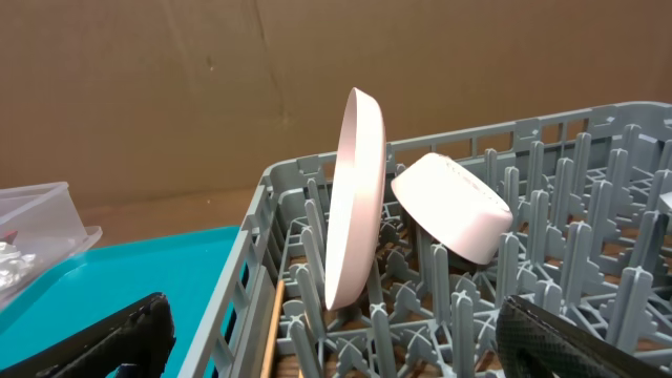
Operator: What distance separates the spot at (x=480, y=248) from the camera in inches?
Robot: 11.3
Operator: How far away from the viewer does the spot at (x=462, y=356) sit in inches?
Robot: 9.0
Operator: In this image, is the spot at (x=453, y=272) over 7 in away from the camera? True or false?
Robot: true
